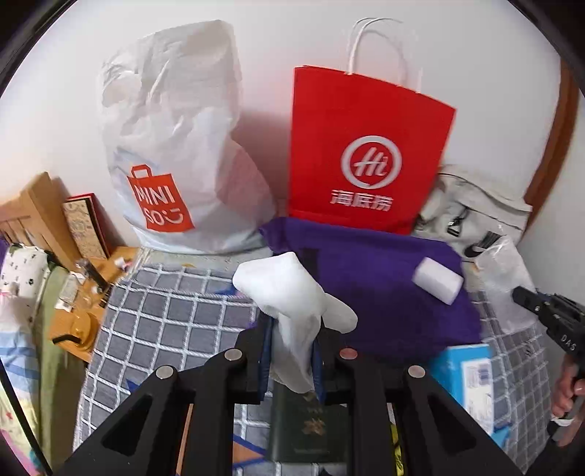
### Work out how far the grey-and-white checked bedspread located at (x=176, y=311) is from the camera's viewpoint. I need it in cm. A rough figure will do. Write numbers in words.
Twenty-eight centimetres

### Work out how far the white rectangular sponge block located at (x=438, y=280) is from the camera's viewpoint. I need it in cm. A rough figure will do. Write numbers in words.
Twenty-nine centimetres

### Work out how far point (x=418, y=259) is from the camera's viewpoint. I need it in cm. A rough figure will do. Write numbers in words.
Thirty-six centimetres

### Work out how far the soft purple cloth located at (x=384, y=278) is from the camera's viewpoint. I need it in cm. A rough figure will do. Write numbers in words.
Thirty-four centimetres

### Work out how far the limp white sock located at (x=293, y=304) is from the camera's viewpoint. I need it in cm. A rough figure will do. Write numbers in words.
Nine centimetres

